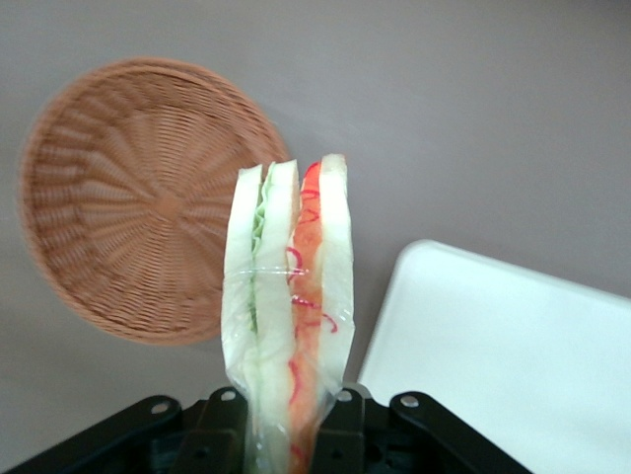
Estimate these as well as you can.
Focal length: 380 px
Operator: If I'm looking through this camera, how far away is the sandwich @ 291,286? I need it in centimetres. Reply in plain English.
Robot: 13.6cm.
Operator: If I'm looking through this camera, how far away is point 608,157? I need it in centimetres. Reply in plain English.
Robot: 41.9cm.
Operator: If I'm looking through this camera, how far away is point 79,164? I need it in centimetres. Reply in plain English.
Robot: 42.4cm.
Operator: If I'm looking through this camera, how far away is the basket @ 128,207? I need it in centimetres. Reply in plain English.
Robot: 43.2cm.
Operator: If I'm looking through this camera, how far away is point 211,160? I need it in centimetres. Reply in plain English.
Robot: 42.0cm.
